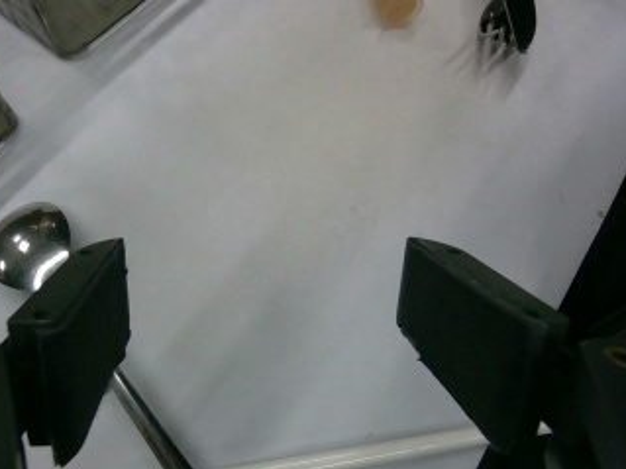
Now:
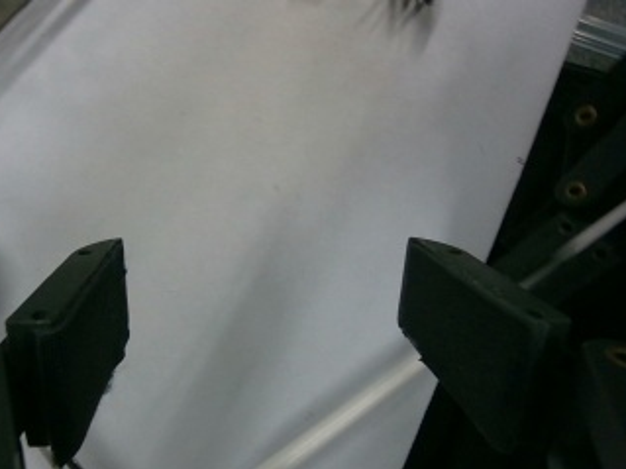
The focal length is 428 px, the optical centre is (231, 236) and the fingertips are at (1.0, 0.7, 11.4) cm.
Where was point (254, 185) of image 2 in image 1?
[331, 204]
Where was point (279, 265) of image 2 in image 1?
[348, 283]
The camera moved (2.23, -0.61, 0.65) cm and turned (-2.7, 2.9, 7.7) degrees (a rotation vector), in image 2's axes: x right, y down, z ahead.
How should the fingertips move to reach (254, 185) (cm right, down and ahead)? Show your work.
Match in image 1: (331, 204)
Lens distortion: small
Corrected for the turn = (331, 204) rotated by (2.7, -2.9, -7.7) degrees = (302, 172)
Disparity in x = 302 - 254 = 48 px
Pixels from centre = 302 - 231 = 71 px
Depth = (focal length * move right - pixels from centre * move ahead) / disparity = (428 * 2.23 - 71 * 0.65) / 48 = (954.44 - 46.15) / 48 = 908.29 / 48 = 18.9 cm
Right of the camera = (x - centre x) * depth / focal length = (254 - 231) * 18.9 / 428 = 1.0 cm
Down from the camera = (y - centre y) * depth / focal length = (185 - 236) * 18.9 / 428 = -2.3 cm
From the fingertips = (right, down, depth) - fingertips = (1.0, -2.3, 18.9) - (1.0, 0.7, 11.4) = (0.0, -3.0, 7.5) cm
Would the fingertips close on that exact spot? no
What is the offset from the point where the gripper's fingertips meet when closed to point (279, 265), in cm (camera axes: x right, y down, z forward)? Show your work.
Match in image 1: (348, 283)
Lens distortion: small
Corrected for the turn = (348, 283) rotated by (2.7, -2.9, -7.7) degrees = (329, 248)
Disparity in x = 329 - 279 = 50 px
Pixels from centre = 329 - 231 = 98 px
Depth = (focal length * move right - pixels from centre * move ahead) / disparity = (428 * 2.23 - 98 * 0.65) / 50 = (954.44 - 63.7) / 50 = 890.74 / 50 = 17.8 cm
Right of the camera = (x - centre x) * depth / focal length = (279 - 231) * 17.8 / 428 = 2.0 cm
Down from the camera = (y - centre y) * depth / focal length = (265 - 236) * 17.8 / 428 = 1.2 cm
From the fingertips = (right, down, depth) - fingertips = (2.0, 1.2, 17.8) - (1.0, 0.7, 11.4) = (1.0, 0.5, 6.4) cm
Would the fingertips close on that exact spot? no
